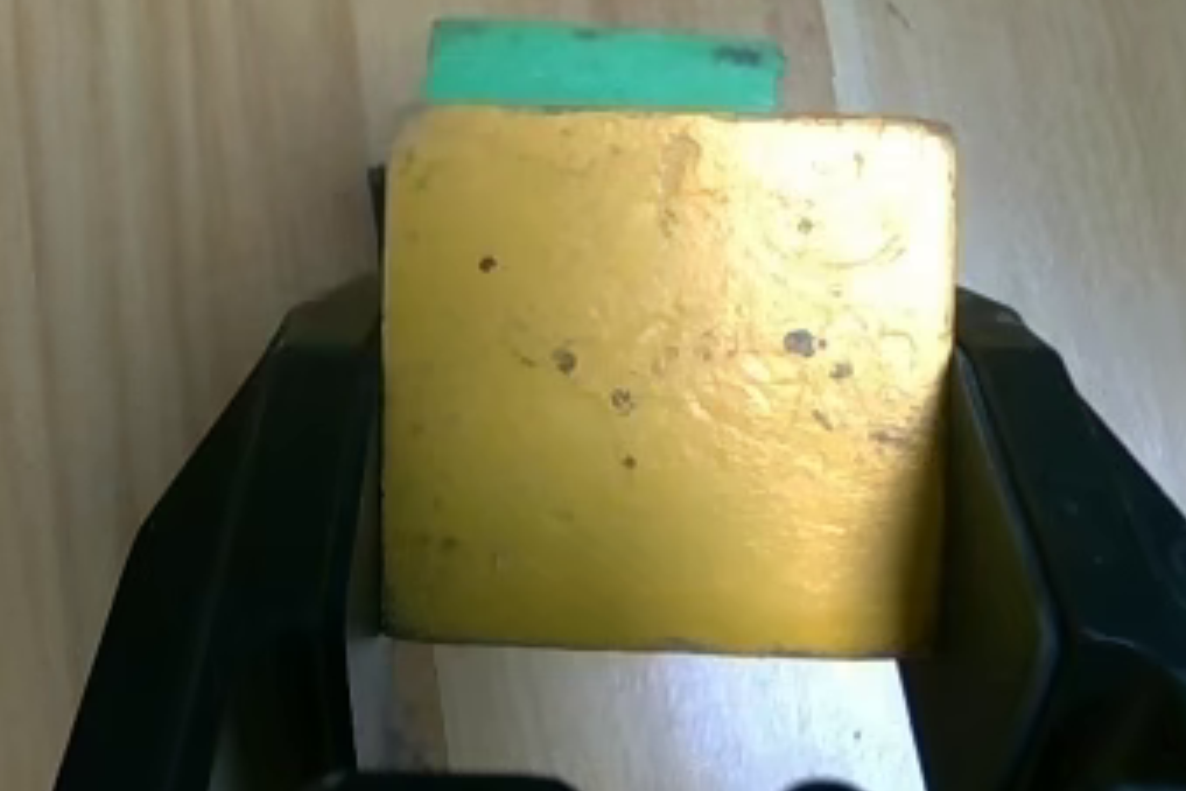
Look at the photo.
How wide does the hand have to open to take the matte yellow cube @ [666, 330], in millimetres? Roughly 40mm.
Which lies at the greater depth: the green block @ [488, 61] or the matte yellow cube @ [666, 330]? My answer is the green block.
